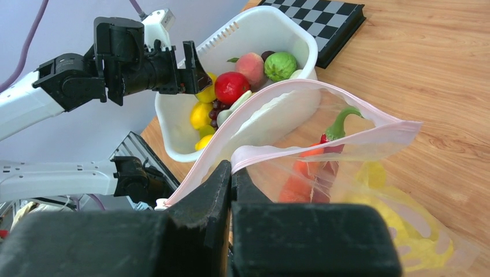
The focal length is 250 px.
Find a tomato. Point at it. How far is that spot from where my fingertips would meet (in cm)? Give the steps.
Where the fingertips would meet: at (232, 167), depth ≈ 14.9 cm
Tomato: at (231, 85), depth ≈ 55.3 cm
Ahead = object depth - fingertip depth = 55.3 - 14.9 = 40.4 cm
Right of the fingertips ≈ -1.8 cm
Down from the fingertips ≈ -13.4 cm
Distance = √(ahead² + right² + down²) = √(40.4² + (-1.8)² + (-13.4)²) = 42.6 cm
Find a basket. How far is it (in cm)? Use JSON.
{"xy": [260, 31], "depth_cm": 58.0}
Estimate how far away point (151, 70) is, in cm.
42.9
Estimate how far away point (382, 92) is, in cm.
47.6
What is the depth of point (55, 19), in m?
0.597
